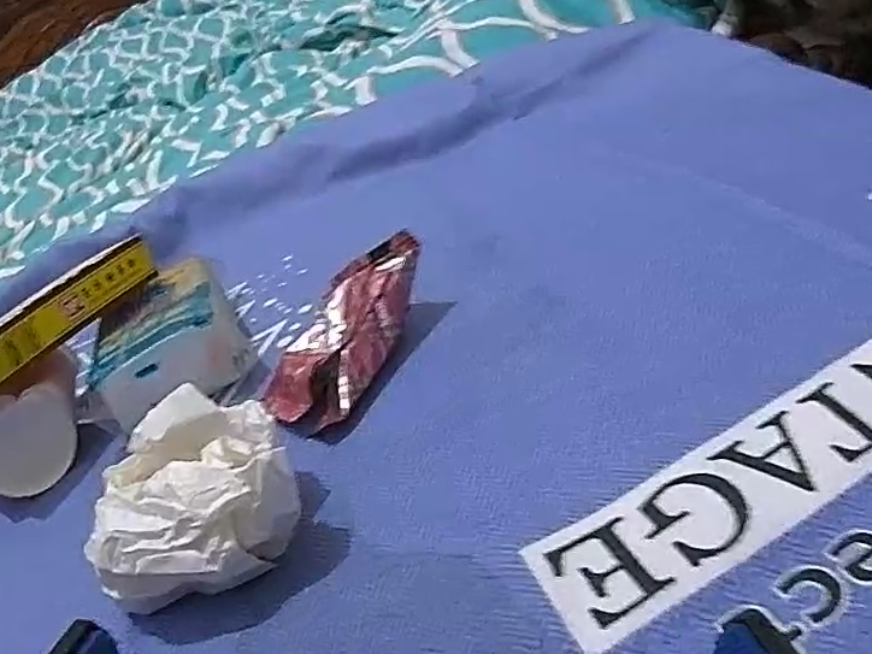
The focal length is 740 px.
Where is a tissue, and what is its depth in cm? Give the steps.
Pixel: (198, 507)
Edge pixels: (152, 408), (217, 592)
Size in the image = sqrt((217 - 152)^2 + (592 - 408)^2) = 195 px
True size ≈ 5.5 cm
Distance = focal length * true size / size in the image = 740 * 5.5 / 195 = 20.9 cm
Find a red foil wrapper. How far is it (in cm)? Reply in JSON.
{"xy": [325, 371], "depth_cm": 25.5}
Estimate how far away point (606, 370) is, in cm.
22.0
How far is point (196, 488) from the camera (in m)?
0.192
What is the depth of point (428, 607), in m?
0.179
